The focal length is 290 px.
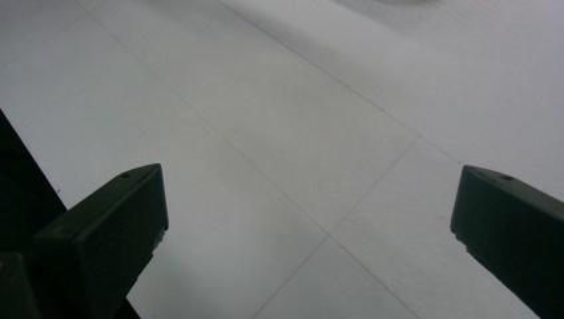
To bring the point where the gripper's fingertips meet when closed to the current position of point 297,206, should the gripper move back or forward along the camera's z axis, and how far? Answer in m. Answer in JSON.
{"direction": "forward", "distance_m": 0.070}

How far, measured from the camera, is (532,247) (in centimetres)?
6.7

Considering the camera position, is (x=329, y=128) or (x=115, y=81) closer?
(x=329, y=128)

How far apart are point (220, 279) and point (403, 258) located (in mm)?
107

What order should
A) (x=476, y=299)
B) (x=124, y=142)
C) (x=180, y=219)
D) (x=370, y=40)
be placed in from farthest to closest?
(x=370, y=40)
(x=124, y=142)
(x=180, y=219)
(x=476, y=299)

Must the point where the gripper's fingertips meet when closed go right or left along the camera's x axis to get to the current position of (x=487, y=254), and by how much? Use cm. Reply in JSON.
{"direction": "right", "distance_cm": 4.8}

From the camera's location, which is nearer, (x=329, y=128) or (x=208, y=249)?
(x=208, y=249)

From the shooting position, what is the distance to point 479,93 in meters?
0.204

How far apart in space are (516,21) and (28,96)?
1.318 ft

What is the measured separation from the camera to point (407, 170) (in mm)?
186

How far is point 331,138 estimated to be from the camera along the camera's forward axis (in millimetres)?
200

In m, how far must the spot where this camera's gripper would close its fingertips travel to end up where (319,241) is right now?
0.075

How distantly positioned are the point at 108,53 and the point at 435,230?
290mm

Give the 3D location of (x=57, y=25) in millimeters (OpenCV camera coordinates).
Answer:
(-212, -127, 273)

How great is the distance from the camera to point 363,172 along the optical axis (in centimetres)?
18.8

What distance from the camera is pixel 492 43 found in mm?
221

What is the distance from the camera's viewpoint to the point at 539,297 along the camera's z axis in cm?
6.6

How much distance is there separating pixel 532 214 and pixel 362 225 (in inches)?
4.39

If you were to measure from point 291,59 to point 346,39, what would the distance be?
0.048 meters

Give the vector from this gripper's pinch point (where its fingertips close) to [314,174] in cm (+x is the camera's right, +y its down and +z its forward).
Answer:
(1.3, 0.4, 7.8)

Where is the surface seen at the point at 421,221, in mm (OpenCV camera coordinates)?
(83, 37, 172)

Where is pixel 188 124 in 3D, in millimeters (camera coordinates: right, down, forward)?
(-69, -26, 215)

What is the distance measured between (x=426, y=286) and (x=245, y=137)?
0.473 ft

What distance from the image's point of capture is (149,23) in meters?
0.264

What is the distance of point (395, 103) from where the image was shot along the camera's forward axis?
20.7 centimetres

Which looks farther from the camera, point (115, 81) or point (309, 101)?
point (115, 81)

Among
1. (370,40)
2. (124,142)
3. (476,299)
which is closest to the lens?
(476,299)
